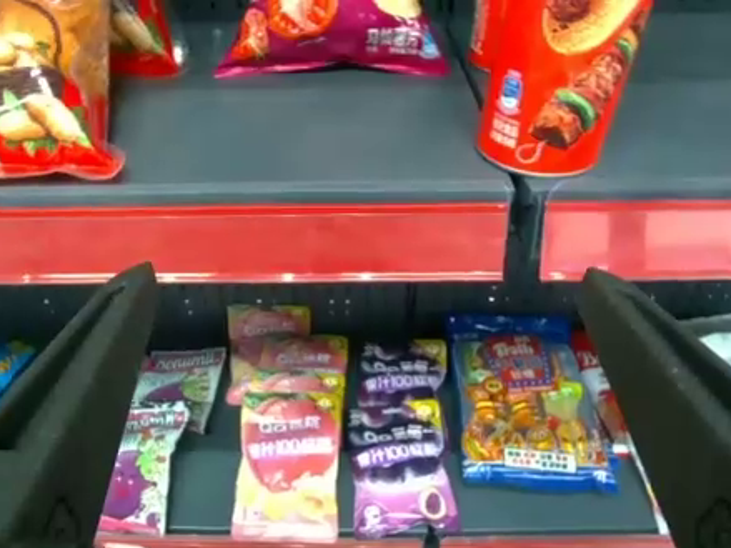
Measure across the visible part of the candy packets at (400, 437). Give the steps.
Actual span ≈ 11.1 cm
Opposite edges: (346, 441), (443, 434)
Span in pixels = √((443 - 346)² + (441 - 434)²) = 97 px
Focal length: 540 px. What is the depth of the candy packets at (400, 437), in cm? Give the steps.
Depth = focal length × actual span / span in pixels = 540 × 11.1 / 97 = 61.8 cm
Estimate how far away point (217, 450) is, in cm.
63.7
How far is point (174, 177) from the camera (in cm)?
27.9
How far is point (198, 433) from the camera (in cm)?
65.1
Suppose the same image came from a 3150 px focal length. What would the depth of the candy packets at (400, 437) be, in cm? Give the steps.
Depth = focal length × actual span / span in pixels = 3150 × 11.1 / 97 = 360.5 cm
